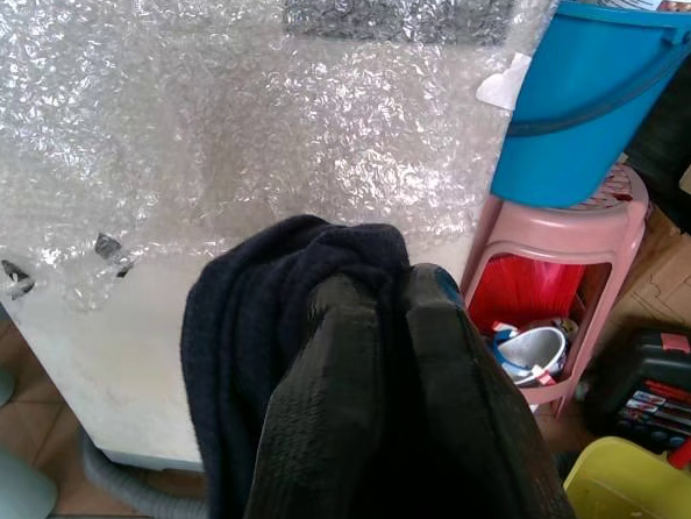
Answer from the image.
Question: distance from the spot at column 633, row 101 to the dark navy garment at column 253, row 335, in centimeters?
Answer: Around 56.6 centimeters.

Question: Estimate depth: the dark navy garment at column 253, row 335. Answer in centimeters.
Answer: Around 10.0 centimeters.

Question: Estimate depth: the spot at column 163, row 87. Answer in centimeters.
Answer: Around 29.9 centimeters.

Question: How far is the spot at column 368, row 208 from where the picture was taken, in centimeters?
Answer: Around 35.4 centimeters.

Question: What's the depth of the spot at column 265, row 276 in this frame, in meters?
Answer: Around 0.104 meters.

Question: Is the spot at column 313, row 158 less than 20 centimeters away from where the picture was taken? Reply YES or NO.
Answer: NO.

